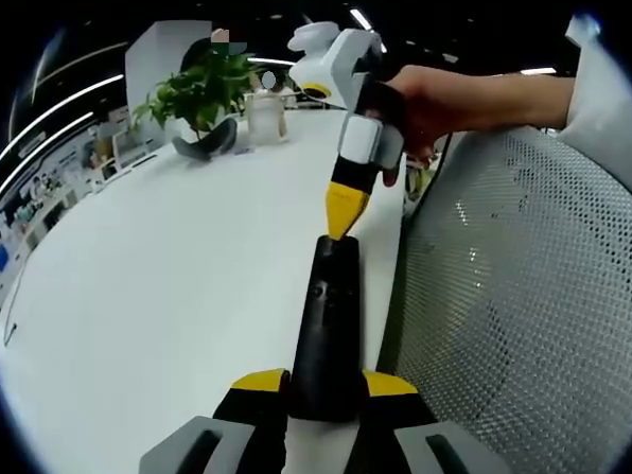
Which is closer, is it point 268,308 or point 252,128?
point 268,308

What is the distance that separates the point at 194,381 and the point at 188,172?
0.46 meters

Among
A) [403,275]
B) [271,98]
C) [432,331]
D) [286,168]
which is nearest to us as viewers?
[432,331]

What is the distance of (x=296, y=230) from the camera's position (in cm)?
24.2

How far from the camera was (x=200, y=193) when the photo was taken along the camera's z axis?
338 mm

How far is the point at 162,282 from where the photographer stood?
7.30 inches

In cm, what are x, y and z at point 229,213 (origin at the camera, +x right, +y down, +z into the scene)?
(-11.3, -3.2, 27.8)

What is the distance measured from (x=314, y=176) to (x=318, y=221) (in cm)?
13.0

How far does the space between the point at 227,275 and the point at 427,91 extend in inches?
9.15

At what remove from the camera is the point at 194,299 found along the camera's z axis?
170 mm

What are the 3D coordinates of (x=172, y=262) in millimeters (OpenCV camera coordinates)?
(-158, 24, 209)

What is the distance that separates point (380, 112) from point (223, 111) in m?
0.54

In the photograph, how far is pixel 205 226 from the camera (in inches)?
10.19

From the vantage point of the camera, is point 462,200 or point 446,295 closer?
point 446,295

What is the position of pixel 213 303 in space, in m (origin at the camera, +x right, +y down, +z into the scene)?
(-0.086, 0.054, 0.167)

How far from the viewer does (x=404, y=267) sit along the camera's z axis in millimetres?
195

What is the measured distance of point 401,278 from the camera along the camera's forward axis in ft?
0.62

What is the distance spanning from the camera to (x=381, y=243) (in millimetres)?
218

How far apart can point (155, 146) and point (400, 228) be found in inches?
94.34

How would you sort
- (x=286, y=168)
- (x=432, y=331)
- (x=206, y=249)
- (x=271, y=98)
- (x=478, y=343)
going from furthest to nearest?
(x=271, y=98), (x=286, y=168), (x=206, y=249), (x=432, y=331), (x=478, y=343)

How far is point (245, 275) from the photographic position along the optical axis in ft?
0.63

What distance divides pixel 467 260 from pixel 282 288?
0.14 meters

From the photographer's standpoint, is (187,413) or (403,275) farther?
(403,275)
